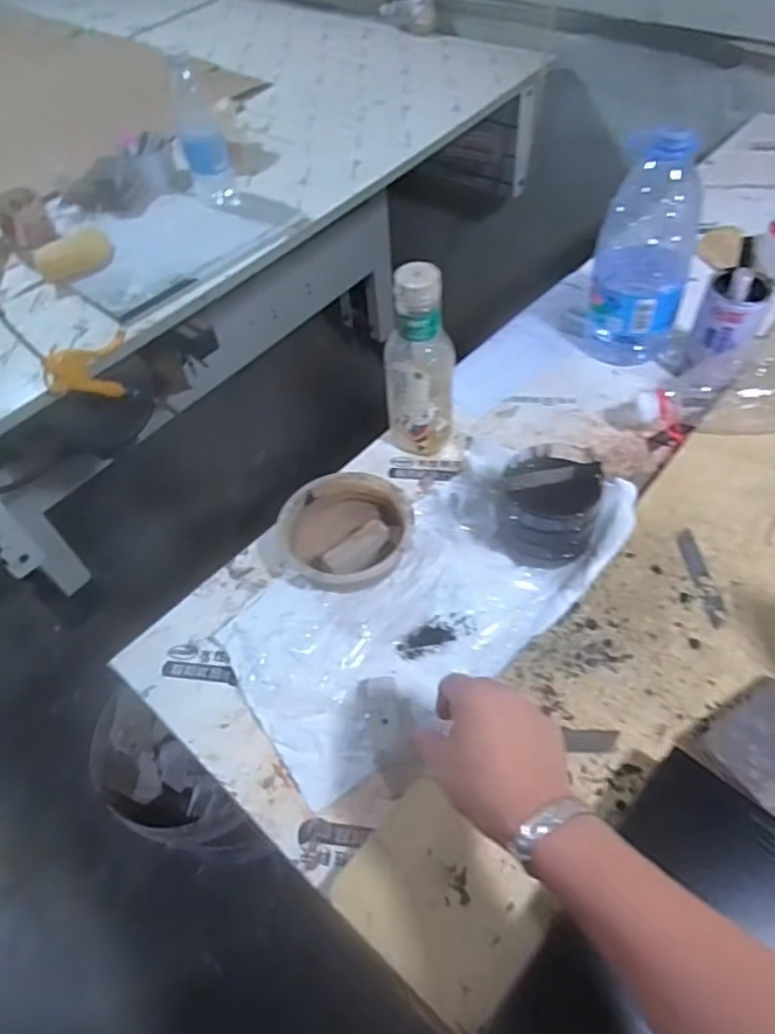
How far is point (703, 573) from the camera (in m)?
0.588
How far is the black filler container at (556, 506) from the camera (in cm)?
60.5
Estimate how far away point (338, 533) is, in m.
0.617
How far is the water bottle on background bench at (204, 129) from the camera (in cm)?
97.7
